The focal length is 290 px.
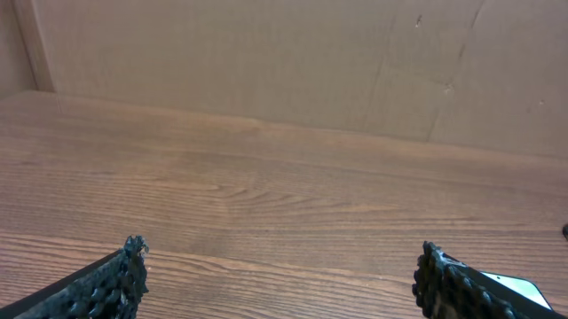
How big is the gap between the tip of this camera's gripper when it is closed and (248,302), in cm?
19.2

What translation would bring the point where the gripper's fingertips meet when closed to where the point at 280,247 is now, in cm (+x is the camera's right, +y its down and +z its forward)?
(-0.5, 6.3, 22.4)

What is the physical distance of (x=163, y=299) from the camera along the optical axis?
9.90 inches

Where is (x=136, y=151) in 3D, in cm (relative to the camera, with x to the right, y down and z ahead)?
(-23.6, -1.4, 45.6)

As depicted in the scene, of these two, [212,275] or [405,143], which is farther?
[405,143]

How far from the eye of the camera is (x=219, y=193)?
390mm

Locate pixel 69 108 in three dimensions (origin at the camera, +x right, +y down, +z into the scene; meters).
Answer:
(-0.423, -0.101, 0.561)

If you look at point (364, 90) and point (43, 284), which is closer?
point (43, 284)

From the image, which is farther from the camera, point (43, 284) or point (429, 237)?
point (429, 237)

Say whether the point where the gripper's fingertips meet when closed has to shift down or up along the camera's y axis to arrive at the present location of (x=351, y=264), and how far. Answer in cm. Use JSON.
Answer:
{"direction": "down", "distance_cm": 7.9}

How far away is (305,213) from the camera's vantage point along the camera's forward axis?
1.227 feet

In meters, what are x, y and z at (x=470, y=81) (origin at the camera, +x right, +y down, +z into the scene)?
(0.369, -0.157, 0.568)

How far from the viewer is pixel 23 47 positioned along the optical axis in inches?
23.54

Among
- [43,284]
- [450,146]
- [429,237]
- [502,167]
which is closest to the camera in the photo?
[43,284]

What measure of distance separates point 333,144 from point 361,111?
0.11 meters

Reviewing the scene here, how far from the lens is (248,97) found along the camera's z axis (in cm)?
60.5

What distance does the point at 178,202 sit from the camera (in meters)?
0.36

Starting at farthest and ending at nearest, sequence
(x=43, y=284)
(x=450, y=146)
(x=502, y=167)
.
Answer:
(x=450, y=146)
(x=502, y=167)
(x=43, y=284)

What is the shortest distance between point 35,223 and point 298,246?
285 millimetres

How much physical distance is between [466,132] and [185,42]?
613 millimetres

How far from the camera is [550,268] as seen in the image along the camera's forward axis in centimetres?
34.0

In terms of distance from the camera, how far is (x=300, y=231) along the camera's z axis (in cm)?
34.5

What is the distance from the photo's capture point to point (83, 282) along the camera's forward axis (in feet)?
0.22

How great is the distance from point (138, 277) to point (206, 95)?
1.826 feet

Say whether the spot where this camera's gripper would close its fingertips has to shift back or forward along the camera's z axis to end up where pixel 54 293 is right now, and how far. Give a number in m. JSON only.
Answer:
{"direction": "back", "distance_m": 0.034}

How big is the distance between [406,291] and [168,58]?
568 millimetres

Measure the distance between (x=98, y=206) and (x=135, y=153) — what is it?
0.13m
